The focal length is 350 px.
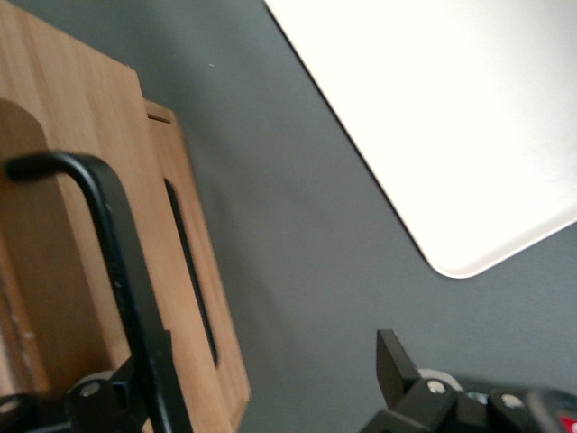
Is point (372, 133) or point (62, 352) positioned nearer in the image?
point (62, 352)

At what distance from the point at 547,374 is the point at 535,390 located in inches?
0.87

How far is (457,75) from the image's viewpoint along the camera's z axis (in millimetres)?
345

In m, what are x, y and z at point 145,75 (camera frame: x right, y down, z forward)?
(-0.163, -0.157, 0.382)

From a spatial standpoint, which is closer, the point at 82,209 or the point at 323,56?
the point at 82,209

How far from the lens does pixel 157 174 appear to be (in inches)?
8.85

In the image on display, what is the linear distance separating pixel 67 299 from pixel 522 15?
430 millimetres

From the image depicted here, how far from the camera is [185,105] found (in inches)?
15.06

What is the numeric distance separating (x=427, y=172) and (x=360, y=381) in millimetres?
249

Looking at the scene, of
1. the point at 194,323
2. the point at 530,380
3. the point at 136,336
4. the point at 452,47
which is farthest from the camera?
the point at 530,380

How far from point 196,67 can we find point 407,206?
272 mm

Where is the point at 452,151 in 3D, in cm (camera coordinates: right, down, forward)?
(16.4, -6.8, 35.5)

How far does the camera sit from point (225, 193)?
0.392 m

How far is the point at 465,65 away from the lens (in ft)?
1.125

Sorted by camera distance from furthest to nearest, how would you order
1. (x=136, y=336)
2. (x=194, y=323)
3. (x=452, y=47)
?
1. (x=452, y=47)
2. (x=194, y=323)
3. (x=136, y=336)

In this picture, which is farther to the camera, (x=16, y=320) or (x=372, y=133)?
(x=372, y=133)

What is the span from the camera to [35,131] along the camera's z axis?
0.136 meters

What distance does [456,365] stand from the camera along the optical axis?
15.22 inches

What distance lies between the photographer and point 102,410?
0.085 m

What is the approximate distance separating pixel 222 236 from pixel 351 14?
0.892 ft

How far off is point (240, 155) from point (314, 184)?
8.8 centimetres

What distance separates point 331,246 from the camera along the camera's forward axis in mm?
386

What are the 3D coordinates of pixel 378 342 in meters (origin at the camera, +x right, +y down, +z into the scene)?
(0.033, 0.048, 0.134)
